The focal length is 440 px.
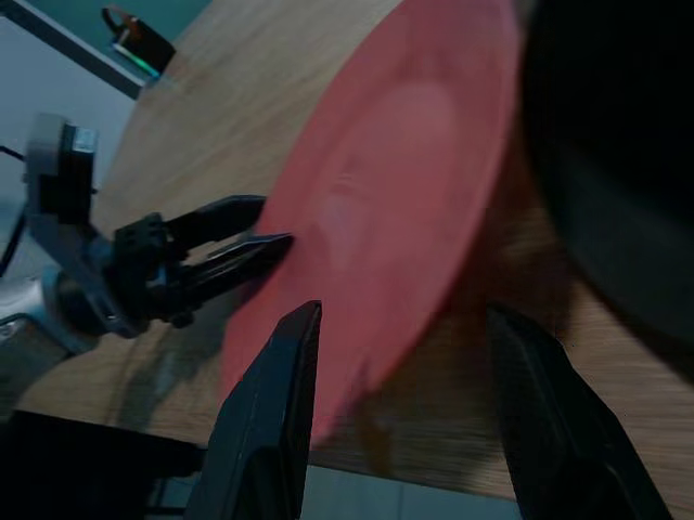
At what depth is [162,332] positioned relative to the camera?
32.7 cm

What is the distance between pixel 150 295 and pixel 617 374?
21.1 cm

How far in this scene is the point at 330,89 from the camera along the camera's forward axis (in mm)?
249

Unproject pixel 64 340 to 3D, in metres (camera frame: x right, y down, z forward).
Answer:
(-0.167, 0.050, 0.256)

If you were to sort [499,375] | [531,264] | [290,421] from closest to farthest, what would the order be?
1. [290,421]
2. [499,375]
3. [531,264]

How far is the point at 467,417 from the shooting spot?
142 mm

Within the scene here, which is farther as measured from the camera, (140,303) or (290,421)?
(140,303)

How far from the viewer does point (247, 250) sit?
0.239m

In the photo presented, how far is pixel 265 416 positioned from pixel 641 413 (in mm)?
96

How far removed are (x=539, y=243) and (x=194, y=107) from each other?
1.482 feet

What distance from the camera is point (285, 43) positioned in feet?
1.222

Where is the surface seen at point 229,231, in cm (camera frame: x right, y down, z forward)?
(-7.7, -1.6, 28.3)

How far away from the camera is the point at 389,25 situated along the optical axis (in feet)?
0.684

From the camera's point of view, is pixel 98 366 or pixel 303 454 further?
pixel 98 366

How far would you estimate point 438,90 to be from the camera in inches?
7.06

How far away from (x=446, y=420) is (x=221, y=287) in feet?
0.481

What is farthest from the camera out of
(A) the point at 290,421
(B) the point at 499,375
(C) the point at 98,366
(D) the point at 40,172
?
(C) the point at 98,366

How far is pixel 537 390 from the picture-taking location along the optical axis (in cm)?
7.6

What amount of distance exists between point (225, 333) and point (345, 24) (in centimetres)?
22.8

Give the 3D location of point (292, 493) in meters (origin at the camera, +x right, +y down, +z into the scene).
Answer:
(-0.009, 0.038, 0.071)

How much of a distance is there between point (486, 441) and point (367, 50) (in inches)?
7.45

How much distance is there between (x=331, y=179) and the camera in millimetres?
234
